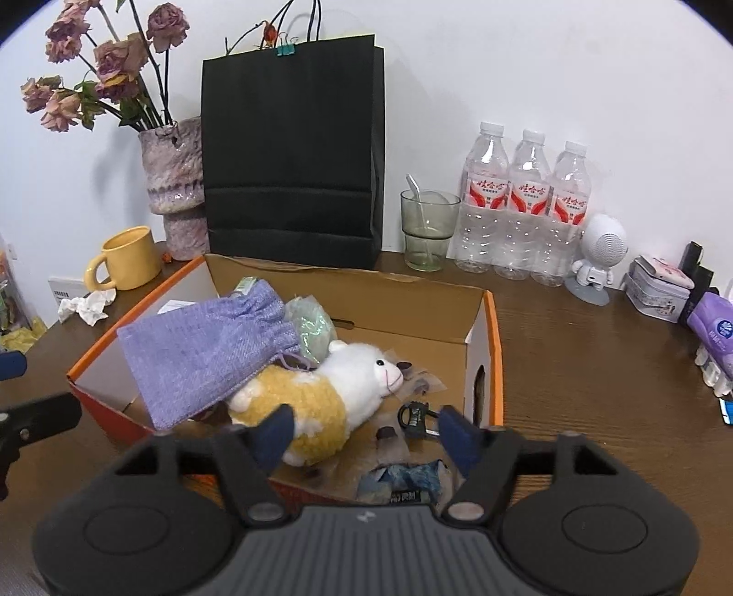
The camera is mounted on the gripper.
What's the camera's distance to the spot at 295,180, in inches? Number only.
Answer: 16.0
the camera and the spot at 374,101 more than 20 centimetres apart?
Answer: Yes
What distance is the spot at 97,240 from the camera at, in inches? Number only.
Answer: 26.9
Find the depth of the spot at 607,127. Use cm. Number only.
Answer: 35.0
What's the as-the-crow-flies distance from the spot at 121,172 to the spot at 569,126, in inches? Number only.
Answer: 34.6
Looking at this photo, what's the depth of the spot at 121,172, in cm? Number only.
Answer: 56.0
